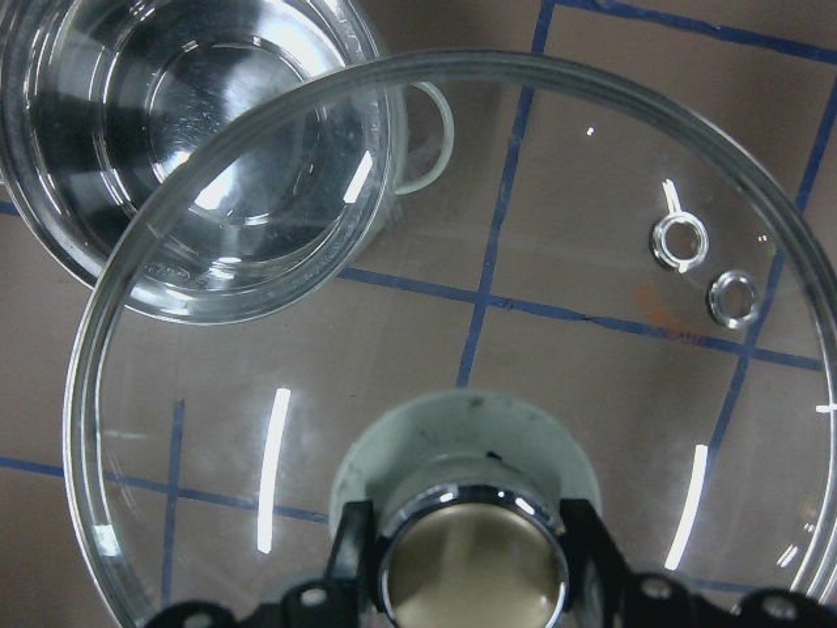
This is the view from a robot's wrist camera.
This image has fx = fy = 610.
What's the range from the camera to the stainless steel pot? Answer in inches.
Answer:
roughly 16.2 inches
